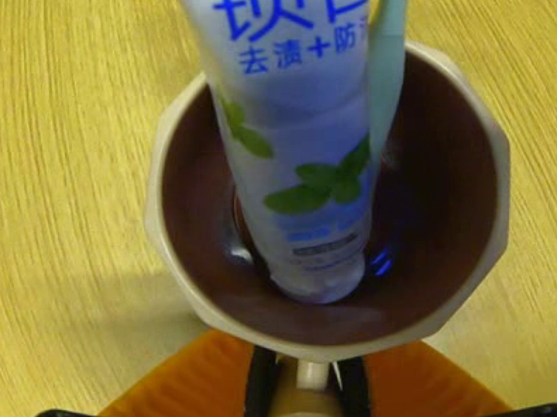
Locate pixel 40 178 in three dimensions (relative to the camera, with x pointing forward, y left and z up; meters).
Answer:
(0.245, 0.144, 0.015)

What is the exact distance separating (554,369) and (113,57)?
36.2 cm

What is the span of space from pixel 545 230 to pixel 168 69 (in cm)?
25.8

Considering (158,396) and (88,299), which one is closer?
(158,396)

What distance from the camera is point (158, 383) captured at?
0.102m

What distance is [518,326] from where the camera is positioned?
24.2 cm

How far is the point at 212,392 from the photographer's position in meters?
0.099

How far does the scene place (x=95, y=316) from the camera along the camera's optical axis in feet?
0.788

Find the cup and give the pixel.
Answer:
[446, 203]

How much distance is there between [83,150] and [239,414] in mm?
208

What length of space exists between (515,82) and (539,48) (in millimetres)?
42

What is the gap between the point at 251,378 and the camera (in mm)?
105

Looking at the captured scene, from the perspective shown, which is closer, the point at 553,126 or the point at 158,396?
the point at 158,396

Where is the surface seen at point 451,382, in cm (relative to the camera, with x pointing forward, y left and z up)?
(9.7, -4.0, -5.0)

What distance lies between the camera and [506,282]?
24.5 cm

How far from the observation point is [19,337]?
0.238 meters

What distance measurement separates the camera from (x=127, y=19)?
25.5cm
